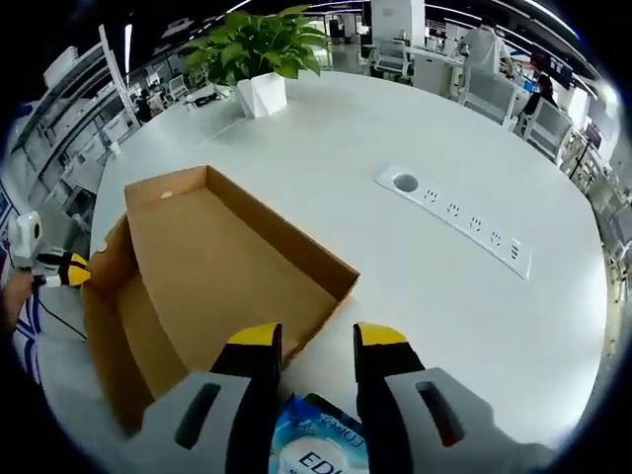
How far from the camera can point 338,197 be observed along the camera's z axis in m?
0.297

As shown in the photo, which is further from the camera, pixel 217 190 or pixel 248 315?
pixel 217 190

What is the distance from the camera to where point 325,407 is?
0.141 m

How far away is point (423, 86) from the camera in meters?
2.000

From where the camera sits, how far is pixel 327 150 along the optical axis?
14.48 inches

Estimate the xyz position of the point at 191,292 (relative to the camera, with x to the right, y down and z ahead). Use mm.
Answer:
(-114, 54, 159)

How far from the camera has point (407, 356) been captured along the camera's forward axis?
0.229ft

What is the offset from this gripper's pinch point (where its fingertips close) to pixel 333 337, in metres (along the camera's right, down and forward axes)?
(0.005, 0.050, 0.066)

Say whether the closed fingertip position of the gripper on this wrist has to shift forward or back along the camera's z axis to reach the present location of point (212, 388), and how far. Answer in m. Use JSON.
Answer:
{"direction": "back", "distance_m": 0.078}

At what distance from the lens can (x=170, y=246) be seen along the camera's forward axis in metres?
0.194

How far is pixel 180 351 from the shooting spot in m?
0.112

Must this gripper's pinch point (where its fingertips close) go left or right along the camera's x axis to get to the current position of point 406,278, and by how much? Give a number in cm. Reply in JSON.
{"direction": "right", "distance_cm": 9.1}

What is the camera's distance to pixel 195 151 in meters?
0.455

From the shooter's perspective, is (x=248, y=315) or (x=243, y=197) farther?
(x=243, y=197)

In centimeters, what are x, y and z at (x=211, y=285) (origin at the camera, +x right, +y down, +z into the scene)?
(-9.9, 4.9, 17.4)

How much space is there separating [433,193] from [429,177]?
38 millimetres

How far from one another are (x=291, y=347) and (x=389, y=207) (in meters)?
0.218

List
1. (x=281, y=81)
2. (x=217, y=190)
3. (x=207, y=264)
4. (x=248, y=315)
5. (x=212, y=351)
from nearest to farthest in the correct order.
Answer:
1. (x=212, y=351)
2. (x=248, y=315)
3. (x=207, y=264)
4. (x=217, y=190)
5. (x=281, y=81)

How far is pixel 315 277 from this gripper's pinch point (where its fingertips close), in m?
0.088

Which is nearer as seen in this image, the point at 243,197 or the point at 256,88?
the point at 243,197

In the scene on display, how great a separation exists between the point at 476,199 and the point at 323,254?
0.279m

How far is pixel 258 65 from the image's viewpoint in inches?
14.46

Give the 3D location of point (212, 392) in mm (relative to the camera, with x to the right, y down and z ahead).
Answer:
(-36, 55, 49)

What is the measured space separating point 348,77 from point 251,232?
32.01 inches

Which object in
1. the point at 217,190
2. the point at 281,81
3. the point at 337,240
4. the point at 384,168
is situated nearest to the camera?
the point at 337,240

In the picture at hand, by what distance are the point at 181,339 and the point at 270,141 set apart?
16.02 inches

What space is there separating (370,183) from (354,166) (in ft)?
0.160
